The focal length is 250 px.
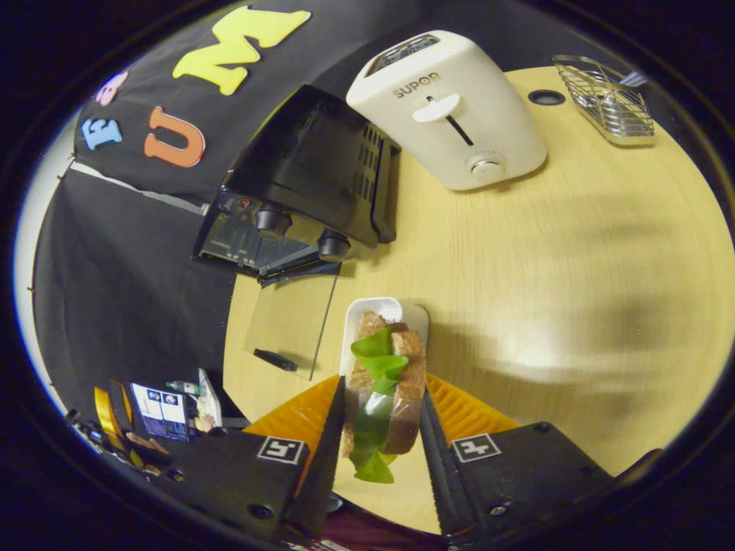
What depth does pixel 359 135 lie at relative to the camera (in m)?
0.27

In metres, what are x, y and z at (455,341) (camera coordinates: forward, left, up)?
(0.193, -0.075, -0.064)

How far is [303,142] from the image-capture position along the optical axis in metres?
0.21

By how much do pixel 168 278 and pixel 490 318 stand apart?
1412mm

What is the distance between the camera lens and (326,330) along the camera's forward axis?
32.0cm

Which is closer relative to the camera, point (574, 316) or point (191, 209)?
point (574, 316)

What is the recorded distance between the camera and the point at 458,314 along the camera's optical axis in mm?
202

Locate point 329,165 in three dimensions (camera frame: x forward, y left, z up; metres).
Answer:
(0.229, 0.039, 0.129)

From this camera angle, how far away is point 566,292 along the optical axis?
140mm

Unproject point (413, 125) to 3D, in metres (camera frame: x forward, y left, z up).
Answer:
(0.154, -0.035, 0.131)

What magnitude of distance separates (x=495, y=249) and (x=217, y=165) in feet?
2.85

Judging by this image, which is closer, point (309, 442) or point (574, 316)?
point (309, 442)

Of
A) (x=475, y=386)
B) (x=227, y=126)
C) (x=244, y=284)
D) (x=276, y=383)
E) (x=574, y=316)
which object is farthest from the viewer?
(x=244, y=284)

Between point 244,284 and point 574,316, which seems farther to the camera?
point 244,284

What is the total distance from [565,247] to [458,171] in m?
0.12

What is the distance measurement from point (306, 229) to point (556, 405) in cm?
27.1

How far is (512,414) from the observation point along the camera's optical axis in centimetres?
13.2

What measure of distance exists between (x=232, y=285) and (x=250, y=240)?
90.6 centimetres

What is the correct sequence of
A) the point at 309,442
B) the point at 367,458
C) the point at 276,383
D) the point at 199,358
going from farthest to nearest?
the point at 199,358, the point at 276,383, the point at 367,458, the point at 309,442

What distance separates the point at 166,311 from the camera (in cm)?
96.8

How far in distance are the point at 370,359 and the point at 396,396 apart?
0.02m

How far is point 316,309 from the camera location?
0.35 meters

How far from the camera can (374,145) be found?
0.957 feet
